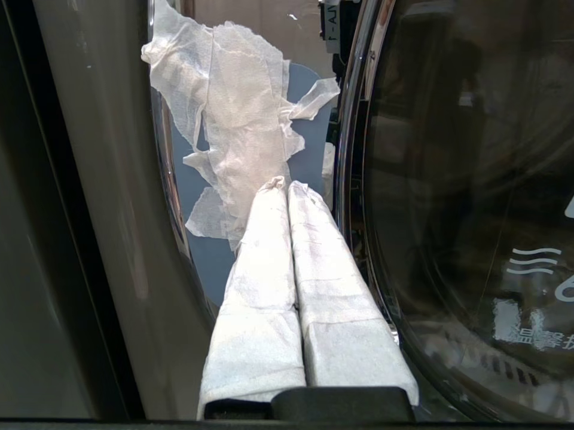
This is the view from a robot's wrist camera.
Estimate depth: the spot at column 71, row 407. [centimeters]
29.3 centimeters

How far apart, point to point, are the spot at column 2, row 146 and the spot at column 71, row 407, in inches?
8.2 inches

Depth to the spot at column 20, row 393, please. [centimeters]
27.6 centimeters

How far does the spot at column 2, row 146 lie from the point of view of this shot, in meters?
0.213 meters

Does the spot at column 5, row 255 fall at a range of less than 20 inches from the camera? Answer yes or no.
yes

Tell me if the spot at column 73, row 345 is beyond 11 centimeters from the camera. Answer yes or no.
yes

